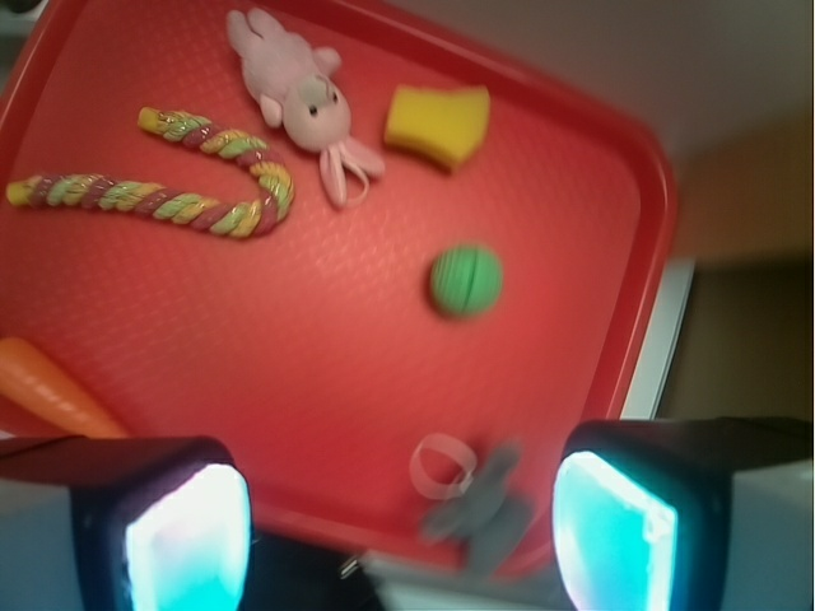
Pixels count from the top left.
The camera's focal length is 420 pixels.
Q1. If rows were numbered upward starting from the bottom edge, which of the green ball or the toy carrot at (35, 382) would be in a higher-numbered row?
A1. the green ball

Q2. If the photo is rotated 180 degrees, on which side of the green ball does the toy carrot appear, left or right?
A2. right

Q3. Which is safer from a crop that removes the top part of the photo, the toy carrot or the green ball?
A3. the toy carrot

Q4. If the arm carries something sideways from the green ball to the toy carrot, which direction does it move across the picture, right or left?
A4. left

